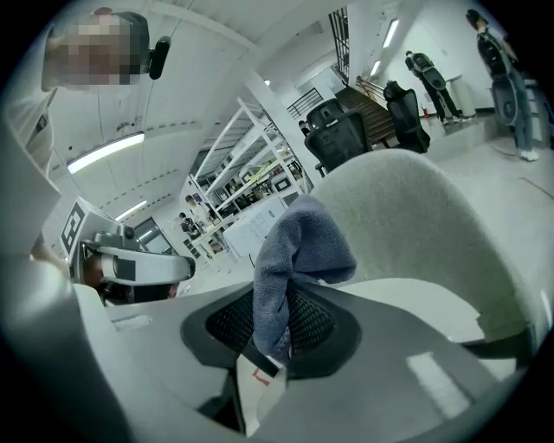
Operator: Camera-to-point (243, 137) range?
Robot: around 212.1 cm
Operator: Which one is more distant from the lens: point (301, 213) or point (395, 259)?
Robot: point (395, 259)
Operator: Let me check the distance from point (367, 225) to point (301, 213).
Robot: around 21.2 cm
